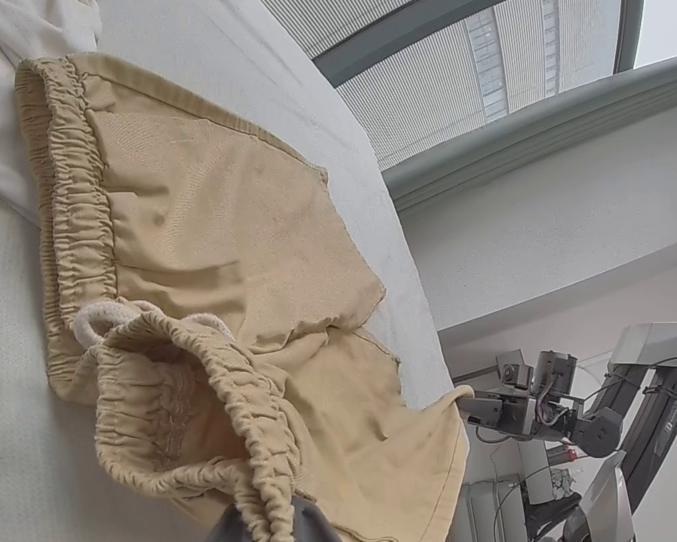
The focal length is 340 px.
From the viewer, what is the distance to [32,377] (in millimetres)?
98

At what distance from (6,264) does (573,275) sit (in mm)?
2296

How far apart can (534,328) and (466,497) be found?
4.225ft

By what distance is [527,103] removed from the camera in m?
1.794

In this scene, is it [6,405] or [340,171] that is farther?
[340,171]

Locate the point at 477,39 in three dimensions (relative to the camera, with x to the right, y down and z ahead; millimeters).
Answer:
(642, -1015, 1377)

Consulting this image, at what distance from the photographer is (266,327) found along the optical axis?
0.752 ft

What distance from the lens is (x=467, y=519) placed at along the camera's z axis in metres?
2.004

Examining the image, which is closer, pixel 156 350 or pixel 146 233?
pixel 156 350

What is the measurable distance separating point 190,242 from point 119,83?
11.9 centimetres

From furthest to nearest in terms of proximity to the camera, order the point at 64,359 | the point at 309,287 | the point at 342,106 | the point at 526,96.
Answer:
the point at 526,96 > the point at 342,106 > the point at 309,287 > the point at 64,359

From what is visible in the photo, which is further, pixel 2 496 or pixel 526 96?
pixel 526 96

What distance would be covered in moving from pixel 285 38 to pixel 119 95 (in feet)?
3.032

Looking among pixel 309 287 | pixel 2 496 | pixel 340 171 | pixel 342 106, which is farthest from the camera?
pixel 342 106

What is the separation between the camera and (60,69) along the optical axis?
0.405 feet

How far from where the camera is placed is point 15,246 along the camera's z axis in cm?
11.2

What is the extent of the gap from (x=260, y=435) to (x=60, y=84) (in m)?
0.178

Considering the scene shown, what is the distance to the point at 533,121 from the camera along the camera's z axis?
171.3cm

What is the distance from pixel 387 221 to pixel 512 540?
2289mm

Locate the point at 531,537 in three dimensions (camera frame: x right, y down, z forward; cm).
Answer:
(141.1, 170.3, 181.2)

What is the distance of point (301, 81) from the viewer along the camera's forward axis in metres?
0.792

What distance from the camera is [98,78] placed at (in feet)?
0.514

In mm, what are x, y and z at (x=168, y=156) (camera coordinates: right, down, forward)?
(-108, -79, 206)
